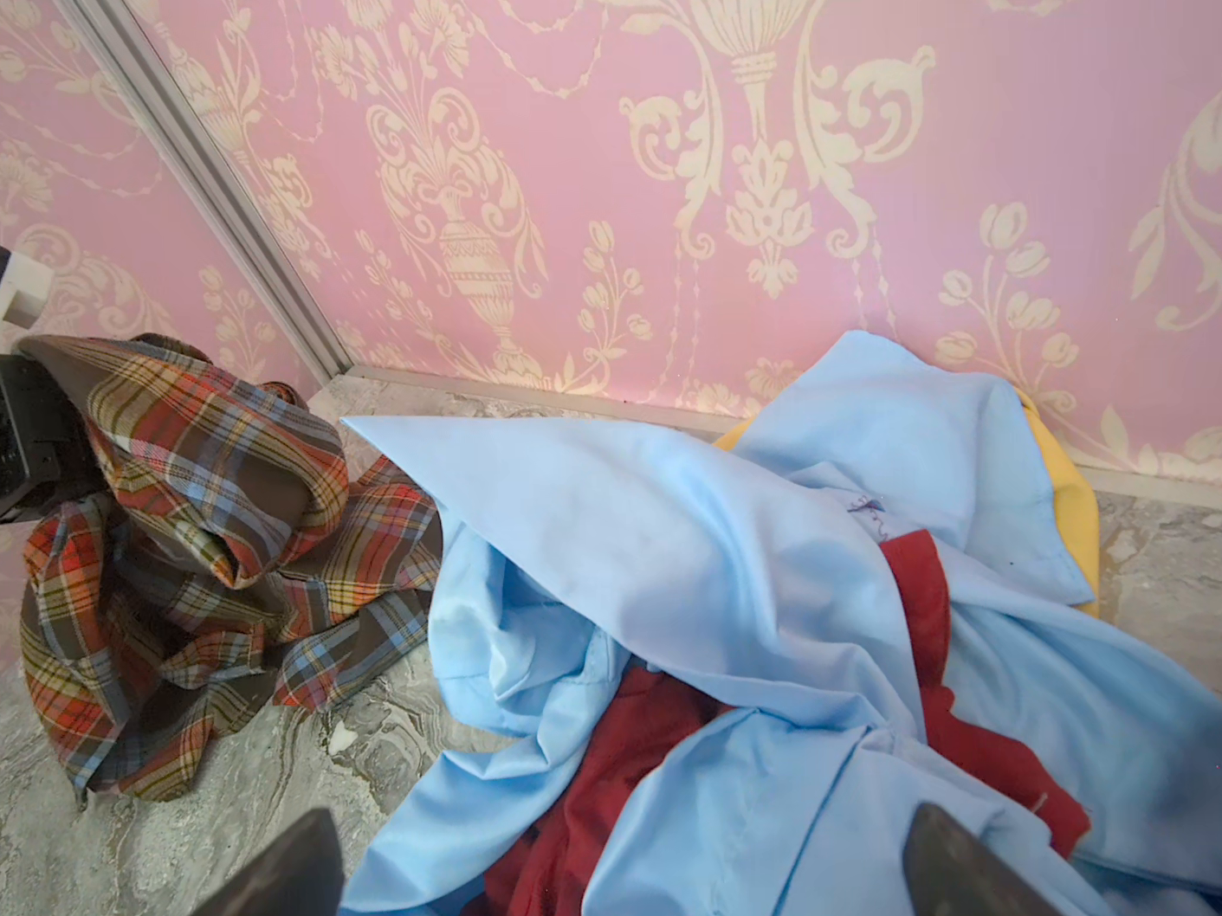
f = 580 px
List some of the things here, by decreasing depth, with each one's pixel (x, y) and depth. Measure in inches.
yellow cloth: [1076, 512], 12.2 in
dark red cloth: [1006, 765], 9.2 in

